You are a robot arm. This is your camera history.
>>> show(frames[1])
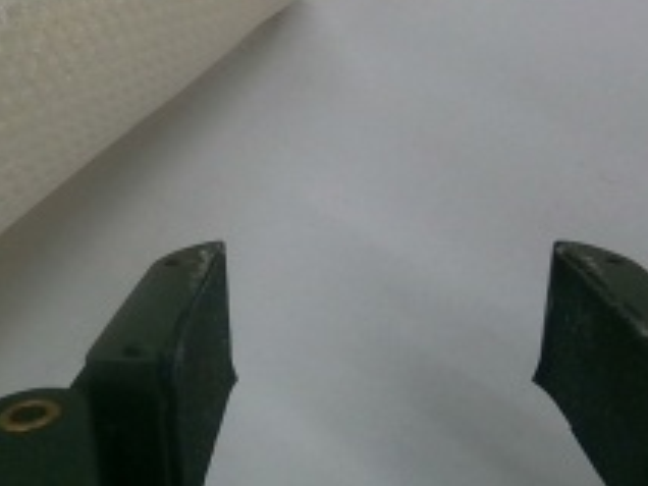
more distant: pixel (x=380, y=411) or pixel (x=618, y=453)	Pixel (x=380, y=411).
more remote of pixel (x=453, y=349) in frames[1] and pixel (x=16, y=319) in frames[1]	Pixel (x=16, y=319) in frames[1].
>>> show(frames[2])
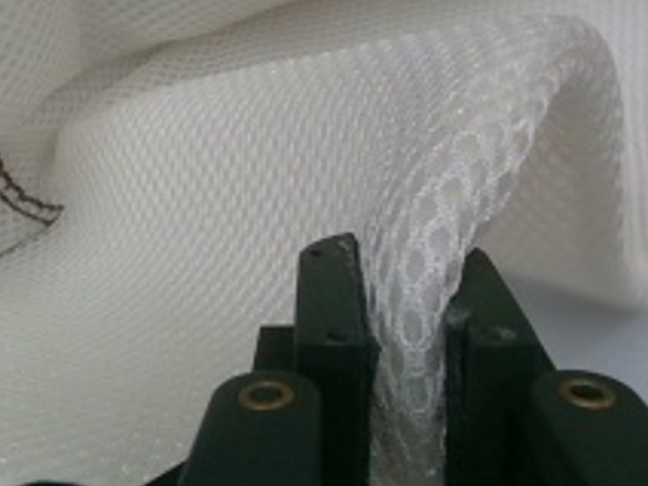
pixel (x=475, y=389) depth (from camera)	77 millimeters.
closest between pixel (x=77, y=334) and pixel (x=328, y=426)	Pixel (x=328, y=426).
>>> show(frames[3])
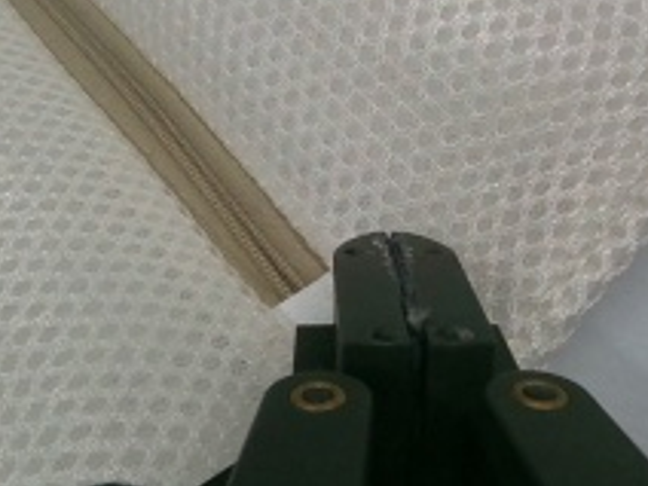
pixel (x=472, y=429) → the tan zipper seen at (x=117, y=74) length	102 millimeters.
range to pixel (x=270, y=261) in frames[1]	167 millimeters.
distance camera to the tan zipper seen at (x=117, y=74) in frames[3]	136 millimeters.
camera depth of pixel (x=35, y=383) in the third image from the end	163 millimeters.
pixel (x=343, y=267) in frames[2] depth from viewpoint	97 millimeters.
